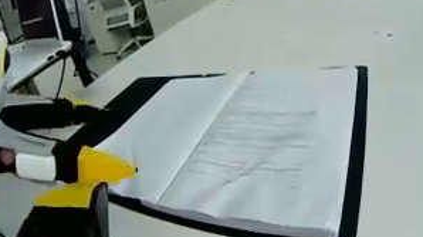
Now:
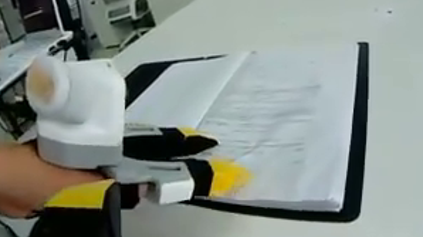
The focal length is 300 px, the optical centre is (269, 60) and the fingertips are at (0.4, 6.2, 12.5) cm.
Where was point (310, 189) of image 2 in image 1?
[306, 216]
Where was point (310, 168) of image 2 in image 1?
[306, 194]
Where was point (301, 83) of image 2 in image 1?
[299, 107]
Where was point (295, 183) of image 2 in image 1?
[292, 209]
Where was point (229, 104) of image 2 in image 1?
[227, 124]
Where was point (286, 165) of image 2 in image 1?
[282, 190]
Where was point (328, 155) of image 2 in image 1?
[325, 182]
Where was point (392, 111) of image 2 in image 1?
[389, 138]
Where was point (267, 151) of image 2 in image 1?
[264, 174]
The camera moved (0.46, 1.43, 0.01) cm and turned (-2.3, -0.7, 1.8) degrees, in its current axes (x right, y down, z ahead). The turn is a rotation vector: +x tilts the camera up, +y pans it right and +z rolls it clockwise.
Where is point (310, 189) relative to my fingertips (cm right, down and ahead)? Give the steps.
In image 1: (306, 216)
Lens distortion: too large to triangulate
Depth ≈ 23.1 cm
Right of the camera ≈ 3.4 cm
Down from the camera ≈ 10.7 cm
Offset = (right, down, depth) − fingertips = (3.4, 10.7, 23.1) − (0.4, 6.2, 12.5) = (3.0, 4.5, 10.6) cm
Between the fingers? no
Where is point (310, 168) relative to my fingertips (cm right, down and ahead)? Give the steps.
In image 1: (306, 194)
Lens distortion: too large to triangulate
Depth ≈ 25.3 cm
Right of the camera ≈ 3.6 cm
Down from the camera ≈ 9.6 cm
Offset = (right, down, depth) − fingertips = (3.6, 9.6, 25.3) − (0.4, 6.2, 12.5) = (3.2, 3.4, 12.8) cm
Between the fingers? no
